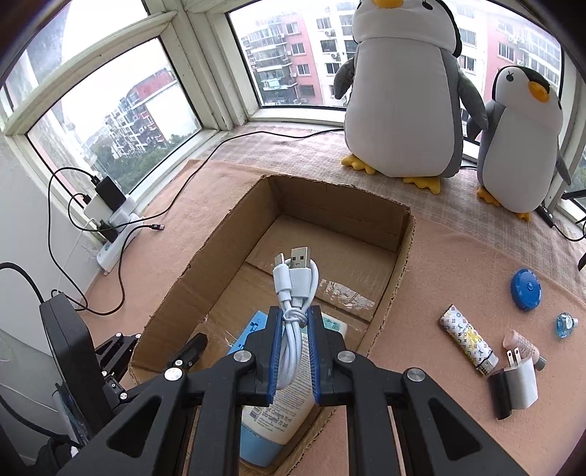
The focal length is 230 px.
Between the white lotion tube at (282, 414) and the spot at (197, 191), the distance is 369mm.
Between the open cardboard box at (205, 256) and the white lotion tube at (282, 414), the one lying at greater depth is the open cardboard box.
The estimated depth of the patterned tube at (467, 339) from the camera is 151mm.
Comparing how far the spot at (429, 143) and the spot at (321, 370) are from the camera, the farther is the spot at (429, 143).
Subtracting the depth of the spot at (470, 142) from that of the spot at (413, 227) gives -116mm.
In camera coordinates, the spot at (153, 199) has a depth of 408mm.
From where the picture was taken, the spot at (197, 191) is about 372mm away.
